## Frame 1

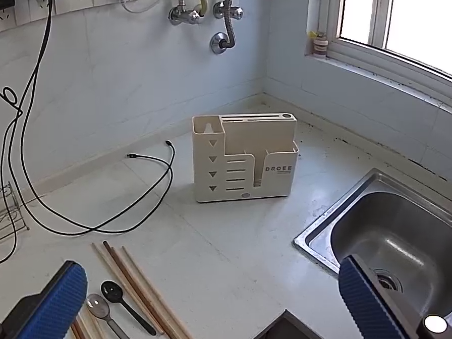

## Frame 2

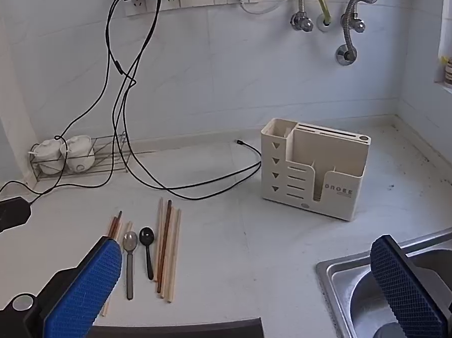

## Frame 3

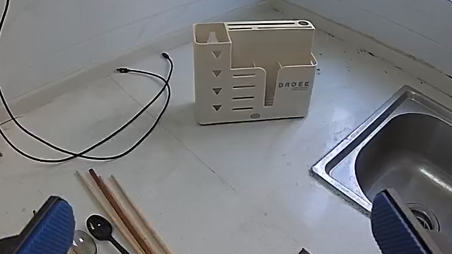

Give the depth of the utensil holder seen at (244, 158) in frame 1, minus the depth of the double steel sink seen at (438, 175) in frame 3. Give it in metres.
-0.119 m

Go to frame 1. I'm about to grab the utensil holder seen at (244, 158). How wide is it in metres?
0.216 m

